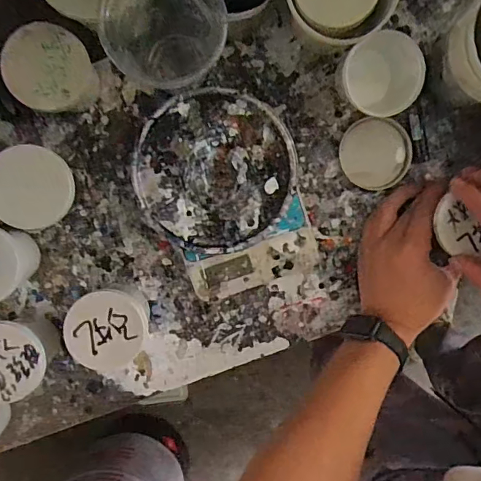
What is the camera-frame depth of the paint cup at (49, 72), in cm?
43.0
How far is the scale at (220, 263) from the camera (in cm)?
46.1
